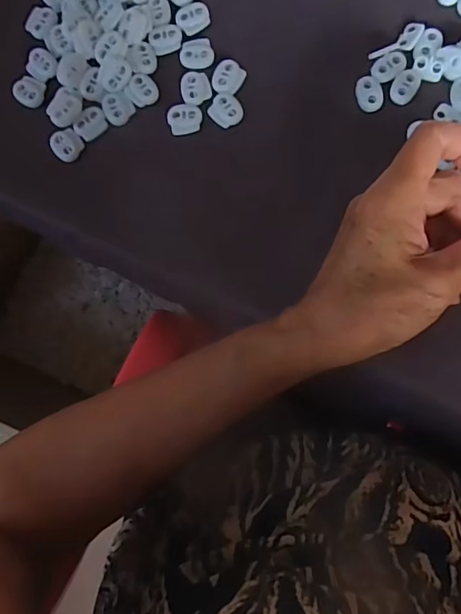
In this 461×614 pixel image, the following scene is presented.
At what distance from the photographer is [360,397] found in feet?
1.18

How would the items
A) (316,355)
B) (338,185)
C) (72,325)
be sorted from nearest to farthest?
(316,355) → (338,185) → (72,325)

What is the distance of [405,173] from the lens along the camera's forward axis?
0.24 m

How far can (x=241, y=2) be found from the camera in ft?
1.08

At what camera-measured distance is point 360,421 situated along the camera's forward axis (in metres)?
0.36

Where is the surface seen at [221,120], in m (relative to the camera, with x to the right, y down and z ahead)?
(-0.006, -0.121, 0.320)

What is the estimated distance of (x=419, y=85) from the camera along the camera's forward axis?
12.08 inches

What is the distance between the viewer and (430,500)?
0.947 feet

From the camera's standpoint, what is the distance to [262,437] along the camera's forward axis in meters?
0.34

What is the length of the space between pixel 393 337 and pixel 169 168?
0.18 m

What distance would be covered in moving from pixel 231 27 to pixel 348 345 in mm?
227

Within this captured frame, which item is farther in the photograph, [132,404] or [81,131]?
[81,131]

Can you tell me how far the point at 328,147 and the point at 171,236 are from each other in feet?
0.38

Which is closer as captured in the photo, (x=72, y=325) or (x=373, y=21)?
(x=373, y=21)

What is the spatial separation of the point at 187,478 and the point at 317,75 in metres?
0.28

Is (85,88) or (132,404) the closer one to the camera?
(132,404)

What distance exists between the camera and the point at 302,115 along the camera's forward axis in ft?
1.03

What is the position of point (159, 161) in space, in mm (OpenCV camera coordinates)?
(-47, -97, 327)

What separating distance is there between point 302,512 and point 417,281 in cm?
14.5

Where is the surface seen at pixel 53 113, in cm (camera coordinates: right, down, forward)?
(-11.6, -12.6, 32.3)

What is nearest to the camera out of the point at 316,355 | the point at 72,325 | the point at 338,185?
the point at 316,355

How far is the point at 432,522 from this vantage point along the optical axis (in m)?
0.28

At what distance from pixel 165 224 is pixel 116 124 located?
7.3 cm
